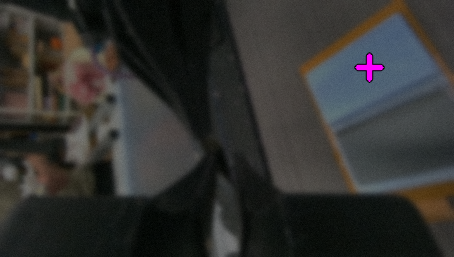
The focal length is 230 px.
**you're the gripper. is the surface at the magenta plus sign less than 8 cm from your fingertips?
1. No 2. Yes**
1. No

